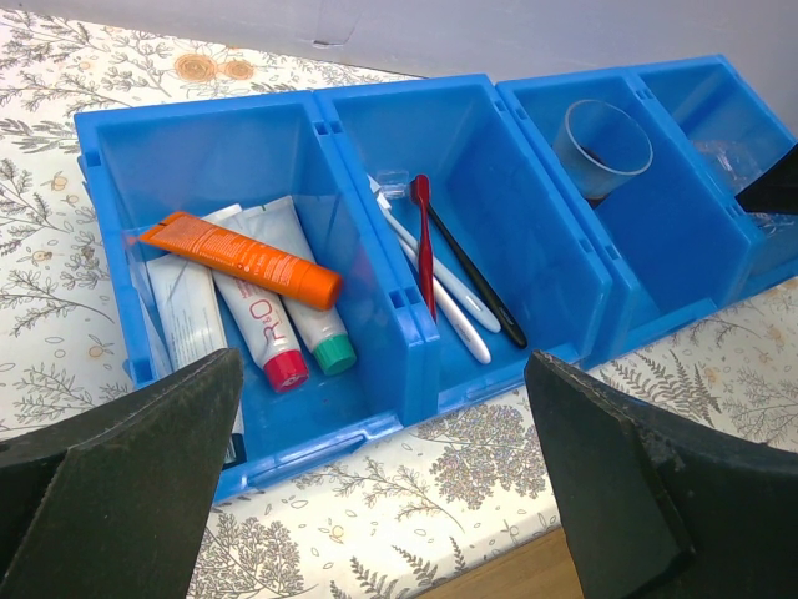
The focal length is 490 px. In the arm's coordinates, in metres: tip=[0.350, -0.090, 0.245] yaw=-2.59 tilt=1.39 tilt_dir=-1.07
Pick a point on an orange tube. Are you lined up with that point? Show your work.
Orange tube: at (233, 255)
Where the gripper would land, going straight down: (308, 470)
Error right in the image ≈ -0.067 m
Error up in the image ≈ 0.140 m
Image right, in the arm's axes = (cos(yaw), sin(yaw)) = (cos(-2.59), sin(-2.59)) = (-0.852, -0.524)
Image up, in the arm's axes = (-sin(yaw), cos(yaw)) = (0.524, -0.852)
Move = error right × image right + error up × image up = -0.067 × (-0.852, -0.524) + 0.140 × (0.524, -0.852) = (0.130, -0.084) m
Goal = tip + move = (0.350, -0.090) + (0.130, -0.084) = (0.480, -0.174) m
Length of the move = √(0.130² + (-0.084)²) = 0.155 m
Lined up (within 0.02 m)? 0.155 ≥ 0.02, so no
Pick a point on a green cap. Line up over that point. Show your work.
Green cap: at (333, 355)
Where the gripper would land, going straight down: (308, 470)
Error right in the image ≈ 0.012 m
Error up in the image ≈ 0.080 m
Image right, in the arm's axes = (cos(yaw), sin(yaw)) = (cos(-2.59), sin(-2.59)) = (-0.852, -0.524)
Image up, in the arm's axes = (-sin(yaw), cos(yaw)) = (0.524, -0.852)
Move = error right × image right + error up × image up = 0.012 × (-0.852, -0.524) + 0.080 × (0.524, -0.852) = (0.032, -0.074) m
Goal = tip + move = (0.350, -0.090) + (0.032, -0.074) = (0.382, -0.164) m
Length of the move = √(0.032² + (-0.074)²) = 0.081 m
Lined up before the move (within 0.02 m)? 0.081 ≥ 0.02, so no
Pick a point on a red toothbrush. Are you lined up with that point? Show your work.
Red toothbrush: at (419, 187)
Where the gripper would land, going straight down: (308, 470)
Error right in the image ≈ 0.076 m
Error up in the image ≈ 0.243 m
Image right, in the arm's axes = (cos(yaw), sin(yaw)) = (cos(-2.59), sin(-2.59)) = (-0.852, -0.524)
Image up, in the arm's axes = (-sin(yaw), cos(yaw)) = (0.524, -0.852)
Move = error right × image right + error up × image up = 0.076 × (-0.852, -0.524) + 0.243 × (0.524, -0.852) = (0.063, -0.247) m
Goal = tip + move = (0.350, -0.090) + (0.063, -0.247) = (0.413, -0.337) m
Length of the move = √(0.063² + (-0.247)²) = 0.255 m
Lined up (within 0.02 m)? 0.255 ≥ 0.02, so no
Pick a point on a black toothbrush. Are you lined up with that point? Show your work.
Black toothbrush: at (491, 298)
Where the gripper would land, going straight down: (308, 470)
Error right in the image ≈ 0.149 m
Error up in the image ≈ 0.156 m
Image right, in the arm's axes = (cos(yaw), sin(yaw)) = (cos(-2.59), sin(-2.59)) = (-0.852, -0.524)
Image up, in the arm's axes = (-sin(yaw), cos(yaw)) = (0.524, -0.852)
Move = error right × image right + error up × image up = 0.149 × (-0.852, -0.524) + 0.156 × (0.524, -0.852) = (-0.045, -0.211) m
Goal = tip + move = (0.350, -0.090) + (-0.045, -0.211) = (0.305, -0.301) m
Length of the move = √((-0.045)² + (-0.211)²) = 0.216 m
Lined up (within 0.02 m)? 0.216 ≥ 0.02, so no
